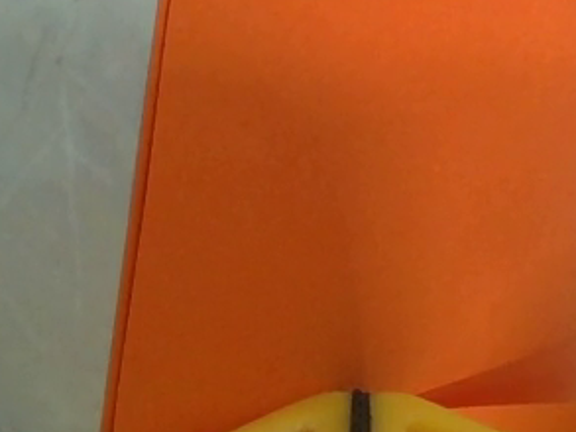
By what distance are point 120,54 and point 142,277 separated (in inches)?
0.81

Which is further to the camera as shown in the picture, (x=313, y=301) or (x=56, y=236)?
(x=313, y=301)

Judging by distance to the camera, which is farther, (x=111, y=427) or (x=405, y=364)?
(x=405, y=364)

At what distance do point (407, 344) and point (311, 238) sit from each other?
2.5cm

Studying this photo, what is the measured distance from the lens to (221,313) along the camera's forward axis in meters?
0.08

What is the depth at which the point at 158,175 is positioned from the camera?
69mm

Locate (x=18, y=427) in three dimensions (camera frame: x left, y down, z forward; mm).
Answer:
(23, 18, 69)

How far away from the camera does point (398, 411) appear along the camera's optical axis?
0.279 feet

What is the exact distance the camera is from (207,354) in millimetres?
80

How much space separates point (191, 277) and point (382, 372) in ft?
0.11

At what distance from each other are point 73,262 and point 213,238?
1.4 centimetres

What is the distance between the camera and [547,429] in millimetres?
111

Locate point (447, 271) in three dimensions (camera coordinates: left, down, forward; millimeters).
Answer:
(-21, 7, 100)

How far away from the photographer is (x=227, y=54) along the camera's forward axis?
0.07 m

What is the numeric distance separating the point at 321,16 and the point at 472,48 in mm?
24

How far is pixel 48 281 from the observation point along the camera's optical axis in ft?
0.22

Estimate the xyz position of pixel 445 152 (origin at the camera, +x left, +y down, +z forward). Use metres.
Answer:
(-0.019, -0.008, 0.093)

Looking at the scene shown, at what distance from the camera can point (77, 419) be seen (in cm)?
7.2

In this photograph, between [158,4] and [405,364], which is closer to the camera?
[158,4]

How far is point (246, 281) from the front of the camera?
0.262 ft

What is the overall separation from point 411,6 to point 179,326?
0.135 feet
